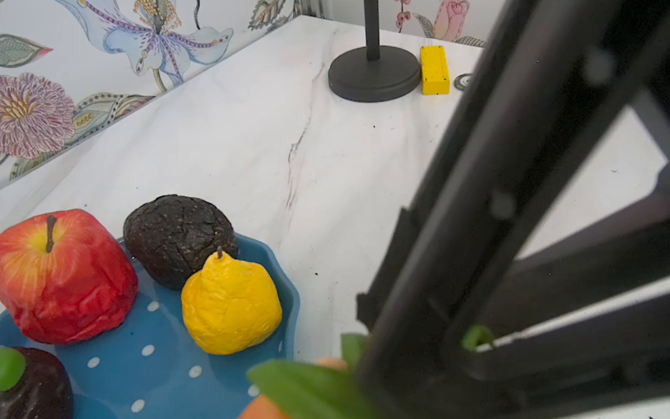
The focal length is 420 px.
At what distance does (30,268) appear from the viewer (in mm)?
237

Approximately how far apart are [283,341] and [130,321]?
110 millimetres

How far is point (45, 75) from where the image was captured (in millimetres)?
484

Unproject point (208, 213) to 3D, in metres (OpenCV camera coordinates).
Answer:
(-0.079, 0.004, 0.277)

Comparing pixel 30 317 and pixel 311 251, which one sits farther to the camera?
pixel 311 251

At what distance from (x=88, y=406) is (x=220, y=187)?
202 millimetres

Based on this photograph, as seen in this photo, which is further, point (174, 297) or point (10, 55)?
point (10, 55)

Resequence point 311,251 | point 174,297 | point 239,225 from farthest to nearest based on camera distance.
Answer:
point 239,225 > point 311,251 > point 174,297

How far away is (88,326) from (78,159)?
10.17 inches

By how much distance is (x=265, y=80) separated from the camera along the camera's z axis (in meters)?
0.55

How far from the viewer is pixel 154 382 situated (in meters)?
0.25

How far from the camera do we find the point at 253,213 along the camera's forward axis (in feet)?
1.21

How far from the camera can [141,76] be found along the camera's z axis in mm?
568

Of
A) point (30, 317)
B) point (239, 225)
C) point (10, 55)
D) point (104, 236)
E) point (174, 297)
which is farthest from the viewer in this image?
point (10, 55)

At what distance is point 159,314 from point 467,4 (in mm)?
570

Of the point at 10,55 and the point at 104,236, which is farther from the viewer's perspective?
the point at 10,55

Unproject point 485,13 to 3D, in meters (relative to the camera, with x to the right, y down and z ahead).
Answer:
(0.219, -0.262, 0.611)

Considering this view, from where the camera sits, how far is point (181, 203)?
27.7 cm

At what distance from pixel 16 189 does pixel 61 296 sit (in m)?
0.25

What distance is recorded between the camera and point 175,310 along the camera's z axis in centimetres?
28.7

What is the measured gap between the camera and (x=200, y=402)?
0.24m

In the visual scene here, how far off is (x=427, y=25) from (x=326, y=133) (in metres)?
0.34

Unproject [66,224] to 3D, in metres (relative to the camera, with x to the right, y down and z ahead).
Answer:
(-0.154, 0.010, 0.259)
